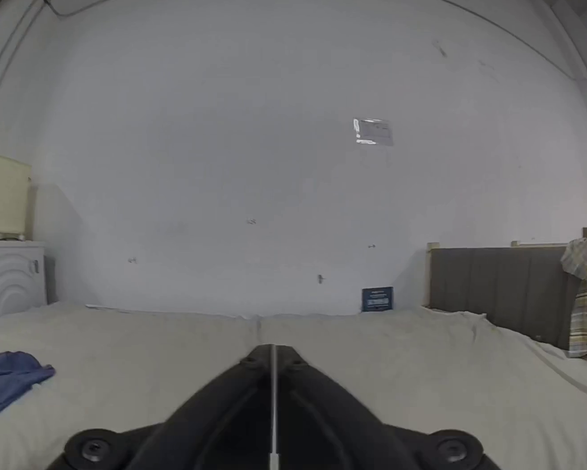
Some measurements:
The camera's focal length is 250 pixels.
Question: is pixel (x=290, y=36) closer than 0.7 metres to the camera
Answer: no

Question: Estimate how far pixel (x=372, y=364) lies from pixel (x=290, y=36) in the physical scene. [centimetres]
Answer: 178.6 centimetres

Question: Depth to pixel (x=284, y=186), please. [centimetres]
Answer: 125.3 centimetres

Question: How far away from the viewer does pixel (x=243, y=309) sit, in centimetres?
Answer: 119.5 centimetres

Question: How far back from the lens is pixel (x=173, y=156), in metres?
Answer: 1.212 metres

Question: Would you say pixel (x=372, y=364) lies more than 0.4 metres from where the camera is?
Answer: yes

